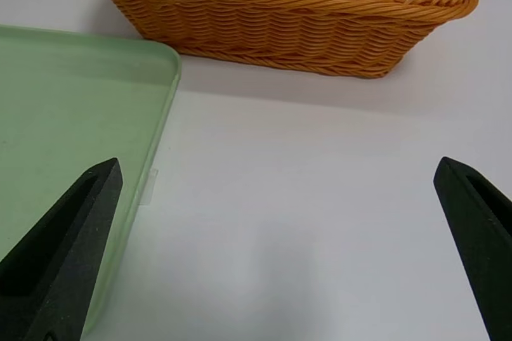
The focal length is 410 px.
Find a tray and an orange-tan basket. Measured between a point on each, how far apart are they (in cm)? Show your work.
Tray: pixel (19, 102), depth ~ 33.2 cm
Orange-tan basket: pixel (287, 25), depth ~ 31.5 cm
Difference in the image plane ~ 22.1 cm
Depth difference = 33.2 - 31.5 = 1.7 cm
Straight-line distance = sqrt(difference in the image plane**2 + depth difference**2) = sqrt(22.1**2 + 1.7**2) = 22.2 cm
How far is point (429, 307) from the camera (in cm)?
24.3
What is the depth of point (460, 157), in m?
0.32
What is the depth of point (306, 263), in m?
0.26
